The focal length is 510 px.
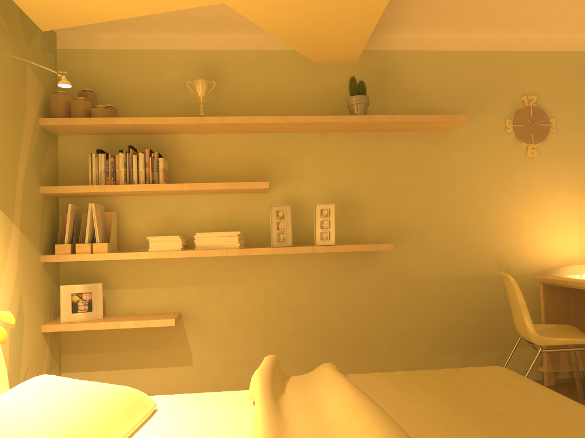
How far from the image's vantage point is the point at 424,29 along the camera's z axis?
11.1 ft

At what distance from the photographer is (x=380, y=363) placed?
11.1 feet

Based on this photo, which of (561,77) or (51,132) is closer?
(51,132)

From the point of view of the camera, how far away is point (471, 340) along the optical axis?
345 centimetres

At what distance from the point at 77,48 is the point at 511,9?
2.76 metres

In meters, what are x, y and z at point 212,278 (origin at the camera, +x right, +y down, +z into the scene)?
(-0.52, 0.39, 3.30)

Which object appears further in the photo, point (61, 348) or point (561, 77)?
point (561, 77)

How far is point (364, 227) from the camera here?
11.2 feet

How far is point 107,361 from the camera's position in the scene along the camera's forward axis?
3216 mm

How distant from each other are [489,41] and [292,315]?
7.70 ft

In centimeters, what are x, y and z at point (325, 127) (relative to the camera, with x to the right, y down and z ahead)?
(22, -59, 326)

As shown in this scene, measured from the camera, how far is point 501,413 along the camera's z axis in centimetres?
167

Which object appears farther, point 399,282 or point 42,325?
point 399,282

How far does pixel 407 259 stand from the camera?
343 centimetres

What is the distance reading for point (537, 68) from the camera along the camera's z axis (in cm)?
358

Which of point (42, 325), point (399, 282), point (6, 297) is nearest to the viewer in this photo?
point (6, 297)

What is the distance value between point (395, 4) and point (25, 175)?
232 centimetres

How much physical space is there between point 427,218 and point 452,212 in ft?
0.59

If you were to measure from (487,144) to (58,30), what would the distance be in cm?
294

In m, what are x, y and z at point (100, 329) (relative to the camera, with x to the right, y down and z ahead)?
(-1.11, 0.64, 2.93)

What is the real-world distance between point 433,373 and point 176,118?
6.57 feet

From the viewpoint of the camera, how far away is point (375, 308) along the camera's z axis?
11.1 ft

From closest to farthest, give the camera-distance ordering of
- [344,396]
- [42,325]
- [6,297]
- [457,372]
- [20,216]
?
[344,396] → [457,372] → [6,297] → [20,216] → [42,325]
